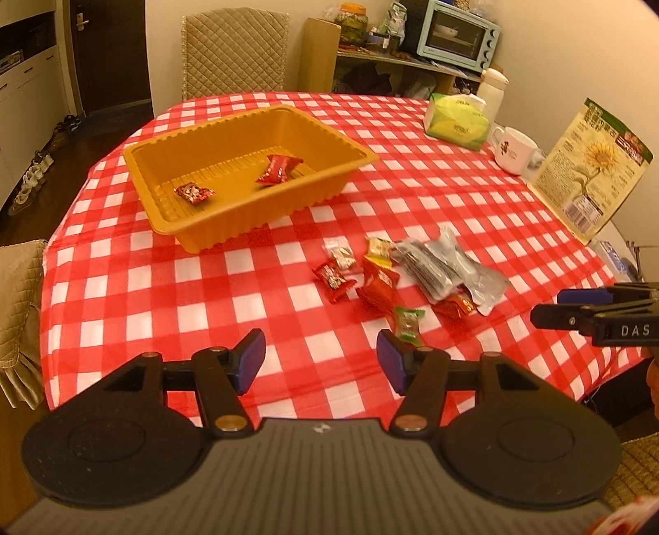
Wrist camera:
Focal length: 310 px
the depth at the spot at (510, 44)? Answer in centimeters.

100.9 centimetres

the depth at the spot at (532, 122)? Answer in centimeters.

107.2 centimetres

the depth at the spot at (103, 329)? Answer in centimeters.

24.1 centimetres

